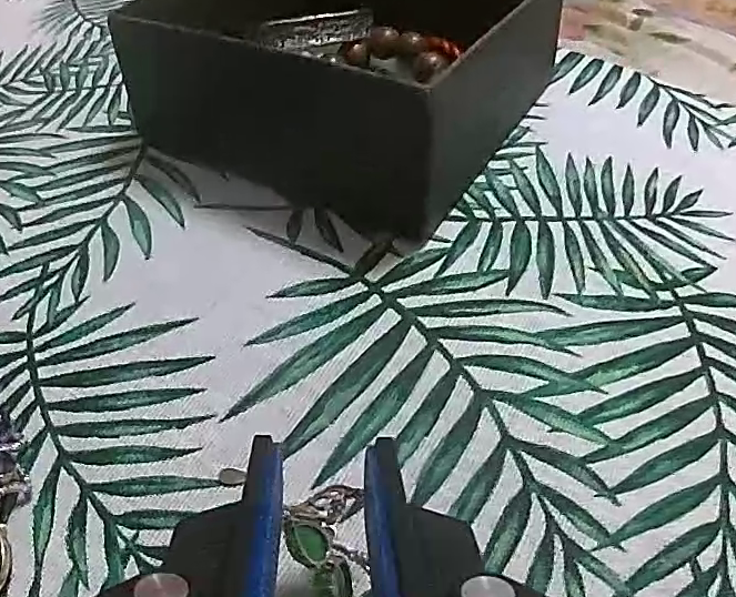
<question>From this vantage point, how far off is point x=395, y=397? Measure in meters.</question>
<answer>0.177 meters</answer>
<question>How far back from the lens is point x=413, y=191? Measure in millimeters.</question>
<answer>200 millimeters</answer>
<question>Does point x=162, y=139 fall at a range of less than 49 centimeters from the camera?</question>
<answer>yes</answer>
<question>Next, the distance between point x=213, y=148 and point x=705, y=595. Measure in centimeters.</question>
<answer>20.8 centimeters</answer>
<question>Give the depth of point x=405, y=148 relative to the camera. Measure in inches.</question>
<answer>7.5 inches</answer>
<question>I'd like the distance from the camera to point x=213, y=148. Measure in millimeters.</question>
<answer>236 millimeters</answer>
